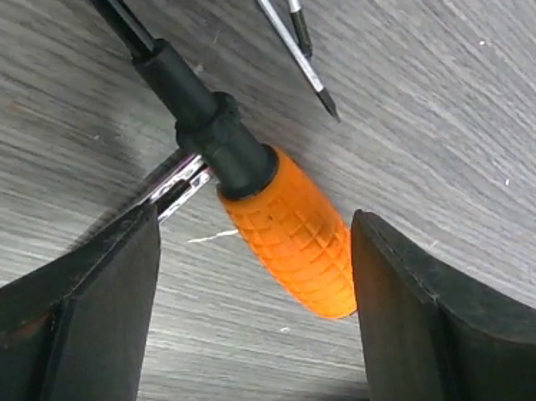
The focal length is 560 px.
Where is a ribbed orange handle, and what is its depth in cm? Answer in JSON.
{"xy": [294, 229], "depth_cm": 14.8}
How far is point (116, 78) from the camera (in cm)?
12.8
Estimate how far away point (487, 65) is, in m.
0.17
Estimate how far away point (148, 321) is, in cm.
13.5
